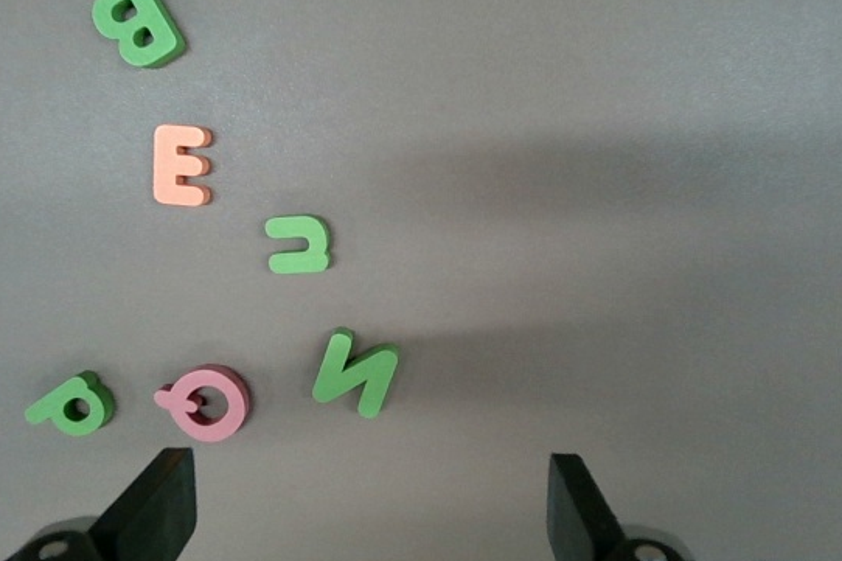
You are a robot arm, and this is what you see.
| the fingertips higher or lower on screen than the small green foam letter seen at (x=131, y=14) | Lower. |
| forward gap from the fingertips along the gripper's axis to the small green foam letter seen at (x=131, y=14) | 8.3 cm. |
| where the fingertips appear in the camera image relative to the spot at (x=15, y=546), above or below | Above. |
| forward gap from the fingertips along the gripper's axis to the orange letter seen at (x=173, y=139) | 8.0 cm. |
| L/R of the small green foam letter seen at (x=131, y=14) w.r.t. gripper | Left. |
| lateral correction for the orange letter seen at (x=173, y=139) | 8.3 cm left. |
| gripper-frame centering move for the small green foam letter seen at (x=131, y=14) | 9.9 cm left and 15.0 cm up. |
